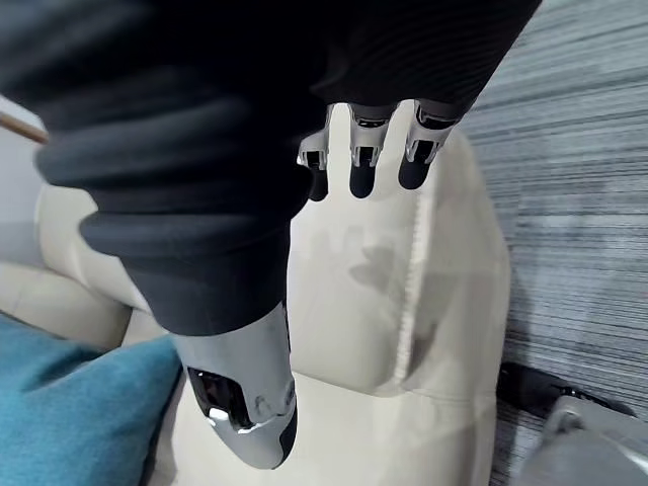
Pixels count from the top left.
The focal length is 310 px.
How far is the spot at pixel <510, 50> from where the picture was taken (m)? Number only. 0.689
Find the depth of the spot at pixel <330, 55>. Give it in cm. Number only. 5.6
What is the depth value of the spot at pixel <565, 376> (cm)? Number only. 51.3
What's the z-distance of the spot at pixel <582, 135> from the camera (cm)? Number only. 57.8
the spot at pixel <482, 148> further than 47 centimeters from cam yes
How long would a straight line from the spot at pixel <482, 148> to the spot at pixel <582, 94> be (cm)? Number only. 19.5
